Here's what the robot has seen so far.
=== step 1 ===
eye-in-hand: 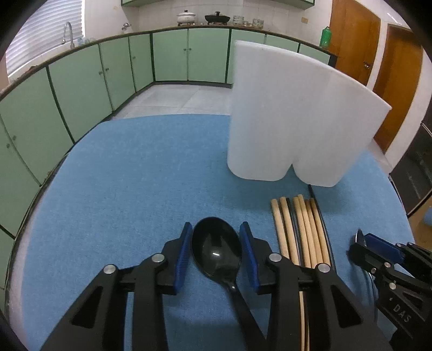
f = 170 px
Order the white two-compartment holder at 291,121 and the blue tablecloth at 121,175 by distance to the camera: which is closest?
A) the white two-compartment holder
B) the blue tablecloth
A) the white two-compartment holder
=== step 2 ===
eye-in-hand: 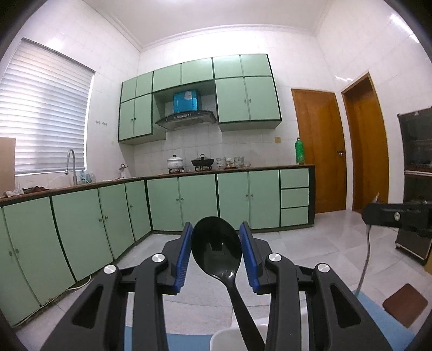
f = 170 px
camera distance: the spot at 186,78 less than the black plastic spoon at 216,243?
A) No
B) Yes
A) No
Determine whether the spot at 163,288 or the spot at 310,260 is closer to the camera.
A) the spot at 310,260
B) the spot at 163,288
B) the spot at 163,288
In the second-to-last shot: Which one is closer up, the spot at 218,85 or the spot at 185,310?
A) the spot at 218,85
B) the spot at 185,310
B) the spot at 185,310
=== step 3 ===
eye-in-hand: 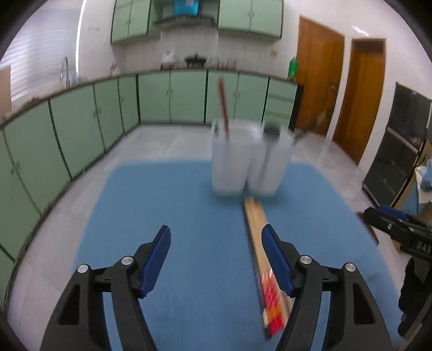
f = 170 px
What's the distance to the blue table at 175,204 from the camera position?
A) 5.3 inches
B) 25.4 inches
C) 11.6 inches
C) 11.6 inches
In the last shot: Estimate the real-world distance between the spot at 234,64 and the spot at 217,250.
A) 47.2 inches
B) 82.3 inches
B) 82.3 inches
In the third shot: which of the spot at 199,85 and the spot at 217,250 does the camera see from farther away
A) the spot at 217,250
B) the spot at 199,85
B) the spot at 199,85
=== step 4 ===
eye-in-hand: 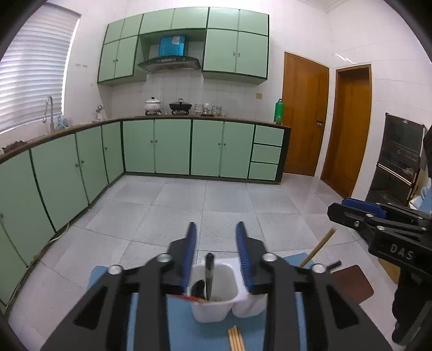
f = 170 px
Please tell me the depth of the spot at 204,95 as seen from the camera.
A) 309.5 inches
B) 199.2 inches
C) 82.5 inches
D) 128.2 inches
C) 82.5 inches
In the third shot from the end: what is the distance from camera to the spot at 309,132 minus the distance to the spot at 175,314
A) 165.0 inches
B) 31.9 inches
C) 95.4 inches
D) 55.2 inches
D) 55.2 inches
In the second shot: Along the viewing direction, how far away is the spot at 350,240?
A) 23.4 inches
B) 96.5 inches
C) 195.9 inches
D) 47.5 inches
D) 47.5 inches
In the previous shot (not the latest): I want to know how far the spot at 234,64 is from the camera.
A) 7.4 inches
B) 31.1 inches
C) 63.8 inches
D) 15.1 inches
C) 63.8 inches
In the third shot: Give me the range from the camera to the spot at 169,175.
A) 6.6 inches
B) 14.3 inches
B) 14.3 inches
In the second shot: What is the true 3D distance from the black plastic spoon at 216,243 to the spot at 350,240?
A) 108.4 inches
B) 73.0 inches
B) 73.0 inches
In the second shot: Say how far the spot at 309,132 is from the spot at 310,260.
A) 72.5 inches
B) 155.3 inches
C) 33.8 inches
A) 72.5 inches
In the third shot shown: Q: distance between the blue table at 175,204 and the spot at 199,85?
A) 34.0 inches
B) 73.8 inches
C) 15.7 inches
B) 73.8 inches
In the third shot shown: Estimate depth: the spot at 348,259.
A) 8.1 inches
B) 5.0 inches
A) 8.1 inches
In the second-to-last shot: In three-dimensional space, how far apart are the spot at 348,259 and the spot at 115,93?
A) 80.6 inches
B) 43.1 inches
A) 80.6 inches
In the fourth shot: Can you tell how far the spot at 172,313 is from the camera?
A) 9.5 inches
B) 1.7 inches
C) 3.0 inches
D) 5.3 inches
A) 9.5 inches
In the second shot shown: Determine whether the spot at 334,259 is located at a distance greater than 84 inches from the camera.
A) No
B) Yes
A) No
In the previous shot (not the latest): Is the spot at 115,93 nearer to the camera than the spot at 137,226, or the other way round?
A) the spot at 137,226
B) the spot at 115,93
A) the spot at 137,226
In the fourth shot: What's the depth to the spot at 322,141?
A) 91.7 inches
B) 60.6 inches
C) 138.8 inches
A) 91.7 inches
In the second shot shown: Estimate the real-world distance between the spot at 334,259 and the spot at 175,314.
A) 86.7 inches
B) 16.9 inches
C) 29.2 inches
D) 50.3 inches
D) 50.3 inches
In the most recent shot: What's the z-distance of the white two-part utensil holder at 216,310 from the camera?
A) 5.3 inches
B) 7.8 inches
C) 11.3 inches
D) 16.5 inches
B) 7.8 inches
